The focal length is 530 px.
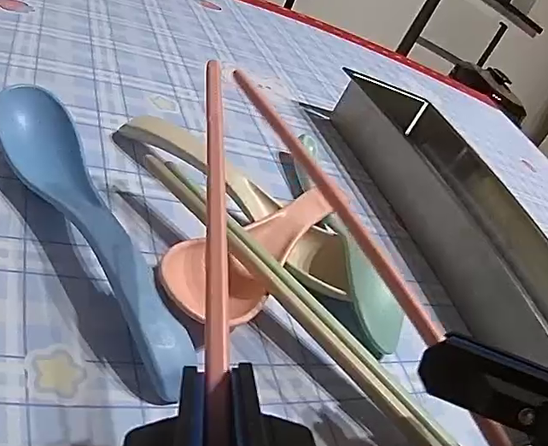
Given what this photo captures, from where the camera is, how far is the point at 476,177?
37.2 cm

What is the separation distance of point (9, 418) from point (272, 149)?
22.3 cm

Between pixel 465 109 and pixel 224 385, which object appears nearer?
pixel 224 385

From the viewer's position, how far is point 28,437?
123 millimetres

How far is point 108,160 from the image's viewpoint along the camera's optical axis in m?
0.231

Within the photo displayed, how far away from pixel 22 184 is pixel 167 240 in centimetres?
6.4

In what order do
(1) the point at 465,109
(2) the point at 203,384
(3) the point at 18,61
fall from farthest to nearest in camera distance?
(1) the point at 465,109, (3) the point at 18,61, (2) the point at 203,384

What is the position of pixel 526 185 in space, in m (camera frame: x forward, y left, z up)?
(0.550, -0.287, 0.045)

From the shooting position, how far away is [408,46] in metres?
1.618

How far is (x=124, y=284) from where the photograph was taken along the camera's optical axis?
0.159 meters

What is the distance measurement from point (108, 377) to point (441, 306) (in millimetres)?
186

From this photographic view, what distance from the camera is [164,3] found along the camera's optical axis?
0.445m

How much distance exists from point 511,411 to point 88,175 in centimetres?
17.1

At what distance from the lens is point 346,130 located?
37.4 cm

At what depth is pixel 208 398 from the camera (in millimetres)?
111

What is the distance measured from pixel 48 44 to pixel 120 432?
250mm

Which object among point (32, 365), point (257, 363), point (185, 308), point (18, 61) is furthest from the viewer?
point (18, 61)

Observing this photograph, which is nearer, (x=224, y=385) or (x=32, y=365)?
(x=224, y=385)

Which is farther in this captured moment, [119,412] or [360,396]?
[360,396]

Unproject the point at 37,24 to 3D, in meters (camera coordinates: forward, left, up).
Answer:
(0.308, 0.153, 0.135)

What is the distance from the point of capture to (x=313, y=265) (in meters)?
0.228

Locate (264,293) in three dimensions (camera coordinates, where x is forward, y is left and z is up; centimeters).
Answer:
(19.3, 0.3, -2.6)

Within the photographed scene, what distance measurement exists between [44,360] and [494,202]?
317 mm
